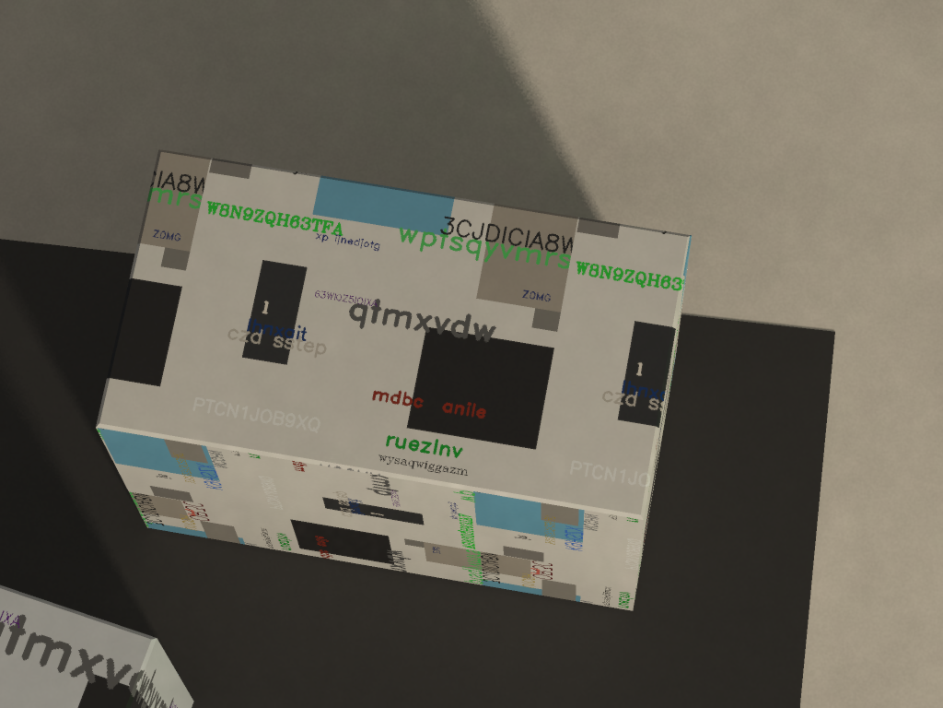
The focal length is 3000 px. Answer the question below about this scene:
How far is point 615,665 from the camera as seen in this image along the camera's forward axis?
723 mm

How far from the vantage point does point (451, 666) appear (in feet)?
2.376

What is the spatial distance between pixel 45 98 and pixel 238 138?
5.1cm

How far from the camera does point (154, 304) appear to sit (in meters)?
0.659

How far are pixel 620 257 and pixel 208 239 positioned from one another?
0.091 m

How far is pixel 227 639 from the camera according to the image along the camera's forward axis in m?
0.728

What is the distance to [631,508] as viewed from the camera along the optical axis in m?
0.643

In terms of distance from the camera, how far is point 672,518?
734 mm

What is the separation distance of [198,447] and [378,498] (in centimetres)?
4.3

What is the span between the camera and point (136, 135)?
768 millimetres

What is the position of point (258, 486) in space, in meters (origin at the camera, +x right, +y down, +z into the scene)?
(-0.048, 0.030, 0.676)

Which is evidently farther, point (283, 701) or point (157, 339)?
point (283, 701)

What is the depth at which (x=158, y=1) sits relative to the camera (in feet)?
2.558

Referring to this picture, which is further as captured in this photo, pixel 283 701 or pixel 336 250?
pixel 283 701

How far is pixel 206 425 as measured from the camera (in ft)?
2.135

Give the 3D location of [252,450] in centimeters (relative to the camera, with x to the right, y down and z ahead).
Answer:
(-4.7, 2.1, 64.9)

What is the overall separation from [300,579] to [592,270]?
12.4cm

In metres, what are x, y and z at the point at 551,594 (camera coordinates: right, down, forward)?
(0.019, 0.058, 0.725)

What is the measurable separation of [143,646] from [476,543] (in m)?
0.085

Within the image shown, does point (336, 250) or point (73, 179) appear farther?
point (73, 179)
